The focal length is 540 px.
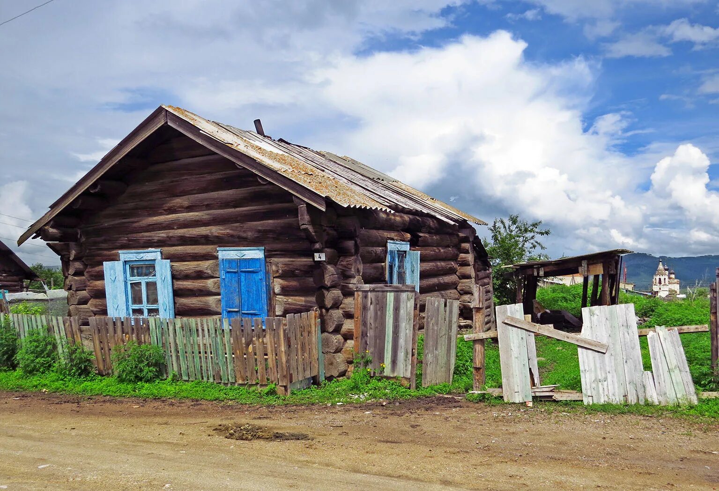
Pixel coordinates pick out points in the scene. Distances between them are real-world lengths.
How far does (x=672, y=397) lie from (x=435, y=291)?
8.52 metres

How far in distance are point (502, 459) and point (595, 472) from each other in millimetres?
906

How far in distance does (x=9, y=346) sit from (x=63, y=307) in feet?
37.1

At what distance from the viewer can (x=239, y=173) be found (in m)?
11.2

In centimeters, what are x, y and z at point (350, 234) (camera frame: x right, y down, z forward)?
(-18, -21, 1045)

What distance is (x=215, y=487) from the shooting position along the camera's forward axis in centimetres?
497

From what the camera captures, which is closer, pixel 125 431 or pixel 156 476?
pixel 156 476

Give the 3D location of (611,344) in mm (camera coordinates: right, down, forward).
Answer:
(3579, 1410, 7629)

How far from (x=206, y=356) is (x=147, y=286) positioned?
369 cm

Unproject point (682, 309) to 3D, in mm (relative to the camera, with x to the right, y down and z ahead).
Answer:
(10946, 2181, 18156)

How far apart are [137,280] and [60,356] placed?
7.54 ft

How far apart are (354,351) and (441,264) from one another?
6.83 m

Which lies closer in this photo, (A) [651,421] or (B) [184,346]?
(A) [651,421]

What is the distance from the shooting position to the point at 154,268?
12.5 m

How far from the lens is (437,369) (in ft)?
30.6

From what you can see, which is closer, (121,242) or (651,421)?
(651,421)

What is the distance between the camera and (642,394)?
7543 mm

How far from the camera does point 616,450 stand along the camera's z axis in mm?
5922

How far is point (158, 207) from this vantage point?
1228 centimetres

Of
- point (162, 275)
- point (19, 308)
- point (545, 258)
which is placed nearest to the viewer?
point (162, 275)

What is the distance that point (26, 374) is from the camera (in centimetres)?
1128

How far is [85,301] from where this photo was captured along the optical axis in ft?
43.9

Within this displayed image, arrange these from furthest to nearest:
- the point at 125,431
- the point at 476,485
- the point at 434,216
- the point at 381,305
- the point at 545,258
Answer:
1. the point at 545,258
2. the point at 434,216
3. the point at 381,305
4. the point at 125,431
5. the point at 476,485
